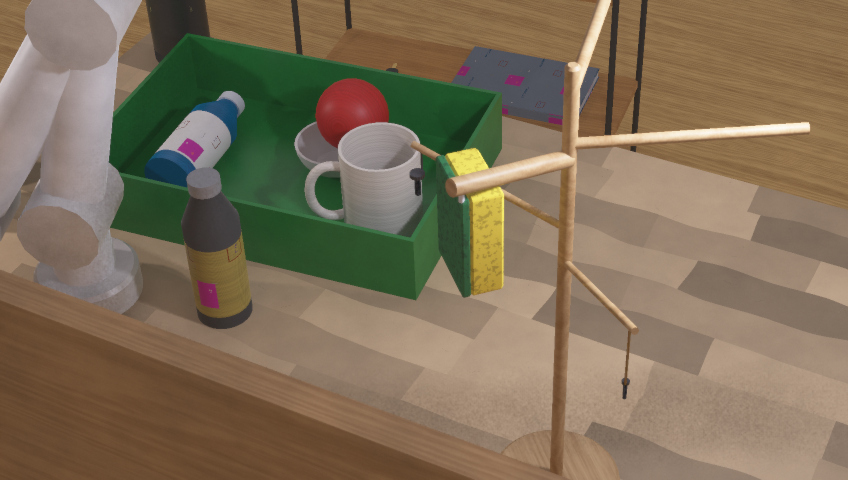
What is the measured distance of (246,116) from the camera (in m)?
1.645

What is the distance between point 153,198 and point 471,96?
0.357 m

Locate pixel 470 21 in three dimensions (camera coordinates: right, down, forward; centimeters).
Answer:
(11.3, -53.0, 349.5)

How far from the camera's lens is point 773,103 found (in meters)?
3.193

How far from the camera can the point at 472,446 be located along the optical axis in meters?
0.702

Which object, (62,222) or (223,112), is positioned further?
(223,112)

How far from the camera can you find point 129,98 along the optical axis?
155.2 cm

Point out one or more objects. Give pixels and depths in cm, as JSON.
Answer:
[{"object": "bottle", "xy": [197, 140], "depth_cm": 152.3}, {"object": "mug", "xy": [374, 189], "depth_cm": 139.9}]

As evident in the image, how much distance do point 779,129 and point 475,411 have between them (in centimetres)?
43.5

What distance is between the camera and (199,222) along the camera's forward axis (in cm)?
130.4

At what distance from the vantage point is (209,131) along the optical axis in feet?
5.048

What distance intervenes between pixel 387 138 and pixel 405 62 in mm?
1358

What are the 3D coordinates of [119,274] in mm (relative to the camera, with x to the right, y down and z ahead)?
(-295, 33, 1394)

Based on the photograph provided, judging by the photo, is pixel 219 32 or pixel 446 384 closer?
pixel 446 384

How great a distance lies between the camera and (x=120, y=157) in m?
1.558

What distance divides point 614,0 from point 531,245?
1.011m

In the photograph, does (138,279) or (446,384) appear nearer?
(446,384)

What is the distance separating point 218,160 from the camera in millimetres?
1562
